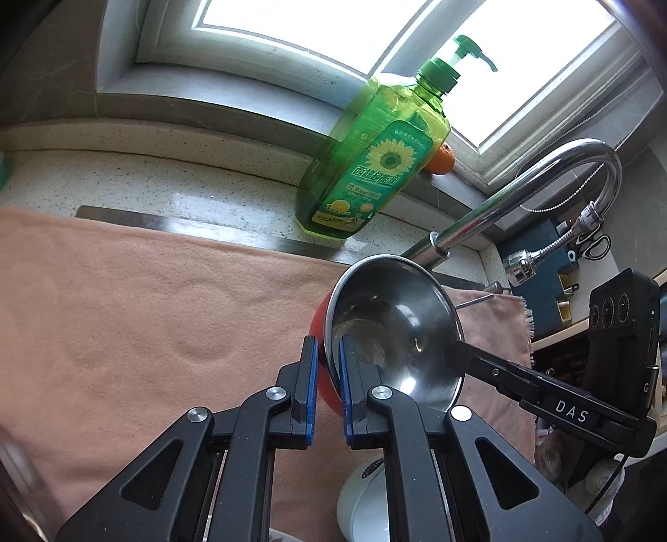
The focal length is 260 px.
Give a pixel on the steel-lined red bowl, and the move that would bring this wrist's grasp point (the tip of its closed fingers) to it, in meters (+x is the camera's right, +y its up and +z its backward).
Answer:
(396, 325), offset (0.050, -0.001, -0.051)

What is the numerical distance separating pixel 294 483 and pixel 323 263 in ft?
0.685

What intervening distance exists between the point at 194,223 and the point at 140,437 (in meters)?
0.212

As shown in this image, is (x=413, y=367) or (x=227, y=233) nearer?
(x=413, y=367)

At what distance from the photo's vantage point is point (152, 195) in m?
0.233

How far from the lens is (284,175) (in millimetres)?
323

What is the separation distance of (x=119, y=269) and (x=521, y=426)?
638mm

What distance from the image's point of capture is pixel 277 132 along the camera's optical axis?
273mm

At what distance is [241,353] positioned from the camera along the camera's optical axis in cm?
18.6

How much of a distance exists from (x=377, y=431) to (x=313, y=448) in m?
0.145

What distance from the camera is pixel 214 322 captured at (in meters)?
0.186

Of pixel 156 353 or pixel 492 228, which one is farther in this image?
pixel 492 228

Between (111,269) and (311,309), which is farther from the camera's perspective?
(311,309)

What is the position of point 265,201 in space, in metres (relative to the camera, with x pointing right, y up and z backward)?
(-0.080, 0.097, -0.309)

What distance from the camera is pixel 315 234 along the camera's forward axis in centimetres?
32.3

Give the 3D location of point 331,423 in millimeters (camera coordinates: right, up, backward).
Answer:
(2, -123, -192)

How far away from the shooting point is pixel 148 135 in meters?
0.219

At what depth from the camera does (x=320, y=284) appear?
0.252m

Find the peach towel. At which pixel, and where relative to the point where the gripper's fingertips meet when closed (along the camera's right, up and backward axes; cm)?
(146, 313), offset (-14.0, 0.7, -2.9)
